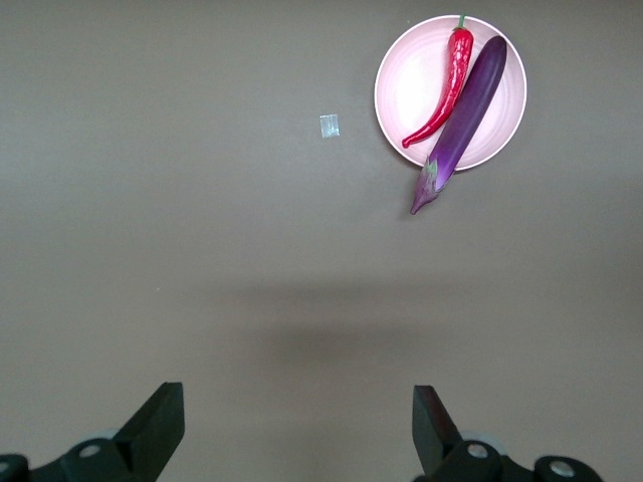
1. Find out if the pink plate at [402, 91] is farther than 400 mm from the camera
yes
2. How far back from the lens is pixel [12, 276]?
595 mm
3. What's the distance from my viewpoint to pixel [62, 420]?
620 mm
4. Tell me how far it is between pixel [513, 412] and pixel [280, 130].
538 mm
